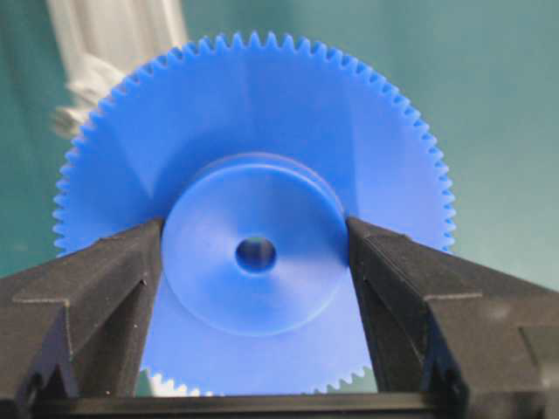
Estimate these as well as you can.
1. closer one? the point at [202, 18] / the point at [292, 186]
the point at [292, 186]
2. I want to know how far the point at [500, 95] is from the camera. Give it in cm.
30.1 centimetres
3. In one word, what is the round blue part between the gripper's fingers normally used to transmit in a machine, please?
Rotation
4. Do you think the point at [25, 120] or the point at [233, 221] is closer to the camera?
the point at [233, 221]
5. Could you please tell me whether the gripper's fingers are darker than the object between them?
Yes, they are darker
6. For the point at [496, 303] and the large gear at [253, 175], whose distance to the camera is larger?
the large gear at [253, 175]
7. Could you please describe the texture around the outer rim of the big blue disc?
Evenly spaced small teeth
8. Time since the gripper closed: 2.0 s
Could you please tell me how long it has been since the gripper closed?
2.0 s
